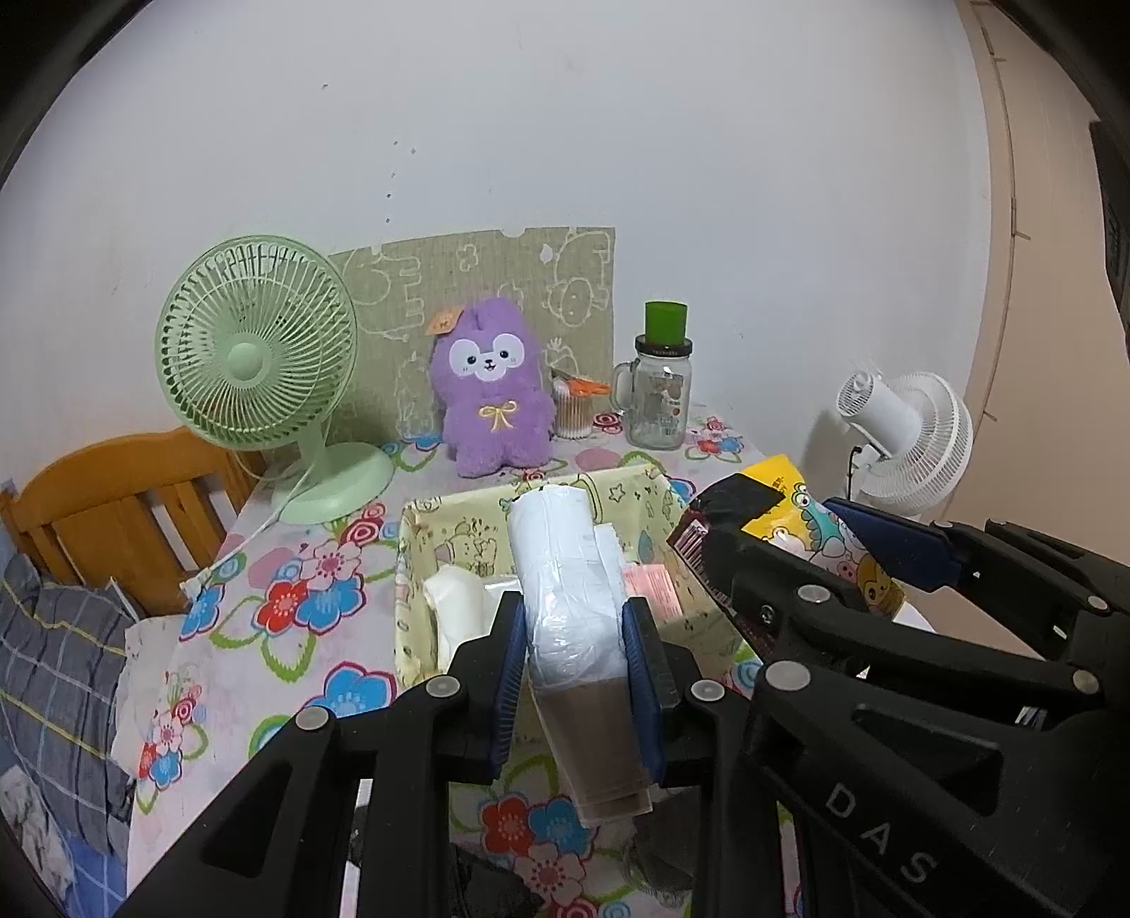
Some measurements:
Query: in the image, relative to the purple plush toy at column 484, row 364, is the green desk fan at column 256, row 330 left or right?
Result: left
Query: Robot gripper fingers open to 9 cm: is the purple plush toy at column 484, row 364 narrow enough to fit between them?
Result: no
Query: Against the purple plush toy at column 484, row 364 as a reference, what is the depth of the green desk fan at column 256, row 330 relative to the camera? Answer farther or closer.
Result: closer
